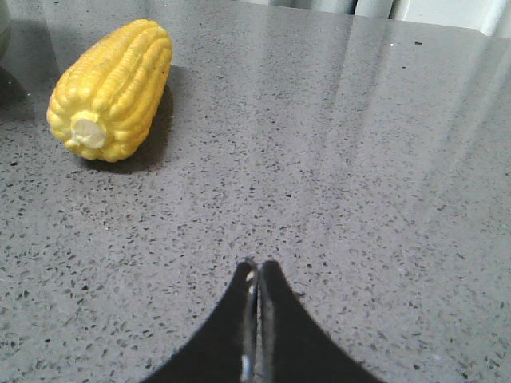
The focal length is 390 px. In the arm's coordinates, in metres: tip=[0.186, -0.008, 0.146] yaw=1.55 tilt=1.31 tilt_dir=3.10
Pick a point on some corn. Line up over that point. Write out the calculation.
Corn: pixel (112, 88)
Where the gripper would land: (252, 360)
Offset right in the image ≈ -0.072 m
Offset up in the image ≈ 0.111 m
Image right, in the arm's axes = (cos(yaw), sin(yaw)) = (cos(1.55), sin(1.55)) = (0.021, 1.000)
Image up, in the arm's axes = (-sin(yaw), cos(yaw)) = (-1.000, 0.021)
Move = offset right × image right + offset up × image up = -0.072 × (0.021, 1.000) + 0.111 × (-1.000, 0.021) = (-0.113, -0.070) m
New position = tip + move = (0.186, -0.008) + (-0.113, -0.070) = (0.073, -0.078) m
Length of the move = √((-0.113)² + (-0.070)²) = 0.133 m
Already lined up (within 0.02 m)? 0.133 ≥ 0.02, so no
